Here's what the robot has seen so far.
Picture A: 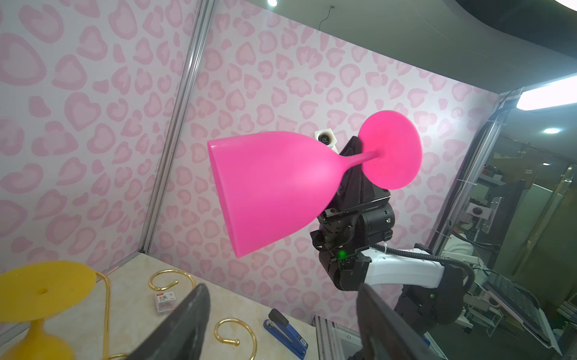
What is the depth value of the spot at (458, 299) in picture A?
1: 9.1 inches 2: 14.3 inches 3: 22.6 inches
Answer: 2
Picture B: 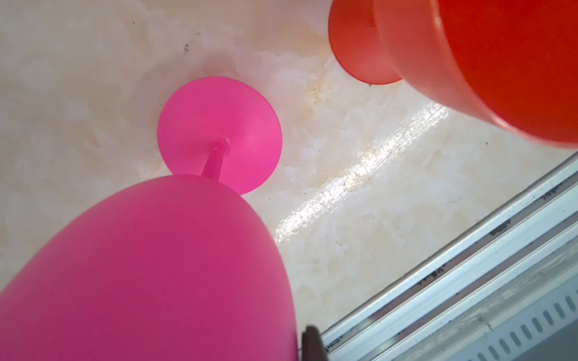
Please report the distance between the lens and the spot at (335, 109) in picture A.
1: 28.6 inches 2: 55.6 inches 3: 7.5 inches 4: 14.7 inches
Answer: 1
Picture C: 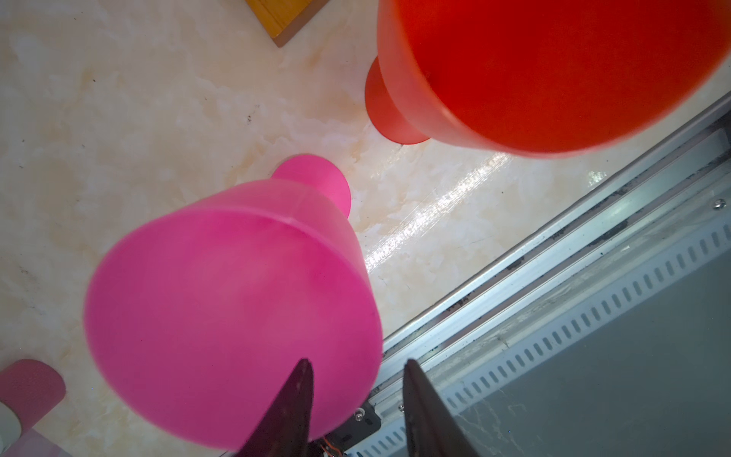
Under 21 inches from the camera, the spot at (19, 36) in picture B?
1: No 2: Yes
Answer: 2
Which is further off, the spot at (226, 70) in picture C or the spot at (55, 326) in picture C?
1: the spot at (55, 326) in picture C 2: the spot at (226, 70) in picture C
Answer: 1
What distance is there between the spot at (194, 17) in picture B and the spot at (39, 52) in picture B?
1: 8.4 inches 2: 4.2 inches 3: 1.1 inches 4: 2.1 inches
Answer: 2
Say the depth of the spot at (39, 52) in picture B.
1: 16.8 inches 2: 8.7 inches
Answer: 2
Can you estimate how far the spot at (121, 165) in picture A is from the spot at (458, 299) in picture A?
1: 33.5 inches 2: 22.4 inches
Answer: 1
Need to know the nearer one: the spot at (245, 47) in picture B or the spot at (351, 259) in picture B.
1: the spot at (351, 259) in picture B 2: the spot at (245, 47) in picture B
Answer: 2
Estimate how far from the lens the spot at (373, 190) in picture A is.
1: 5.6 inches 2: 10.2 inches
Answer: 2
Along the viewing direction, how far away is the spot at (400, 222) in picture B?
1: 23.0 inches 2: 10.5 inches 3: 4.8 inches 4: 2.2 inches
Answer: 2
